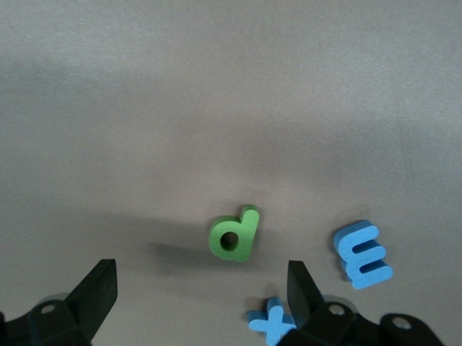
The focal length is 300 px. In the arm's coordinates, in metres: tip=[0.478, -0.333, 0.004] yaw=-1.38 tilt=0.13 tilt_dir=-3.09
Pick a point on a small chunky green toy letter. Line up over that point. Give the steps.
Small chunky green toy letter: at (232, 235)
Spot straight below the gripper: (203, 268)
Error right in the picture ≈ 0.017 m
Error up in the picture ≈ 0.021 m
Picture right, in the arm's axes = (cos(yaw), sin(yaw)) = (cos(-1.38), sin(-1.38)) = (0.190, -0.982)
Picture up, in the arm's axes = (-sin(yaw), cos(yaw)) = (0.982, 0.190)
Move = error right × picture right + error up × picture up = 0.017 × (0.190, -0.982) + 0.021 × (0.982, 0.190) = (0.024, -0.013) m
Goal = tip + move = (0.478, -0.333) + (0.024, -0.013) = (0.502, -0.346) m
Length of the move = √(0.024² + (-0.013)²) = 0.027 m
Lined up already (within 0.02 m)? 0.027 ≥ 0.02, so no
